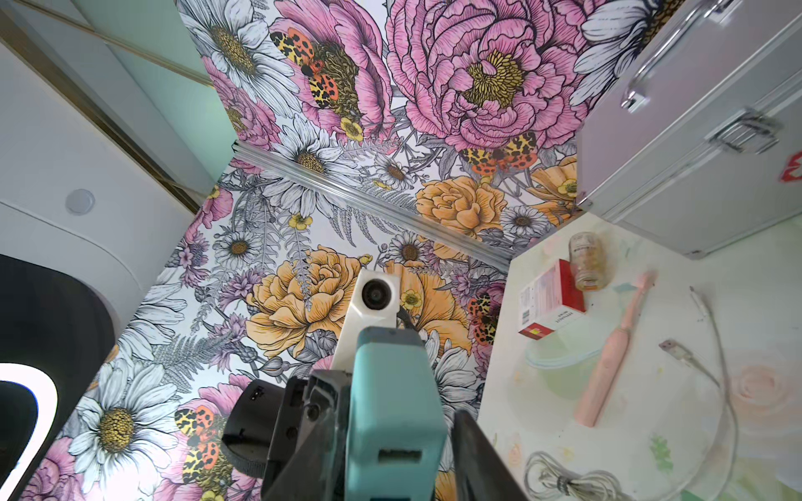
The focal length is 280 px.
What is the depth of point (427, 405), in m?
0.086
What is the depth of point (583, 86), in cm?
43.1
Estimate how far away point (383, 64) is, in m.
0.517
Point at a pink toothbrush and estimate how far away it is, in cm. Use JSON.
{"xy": [589, 408], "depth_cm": 40.8}
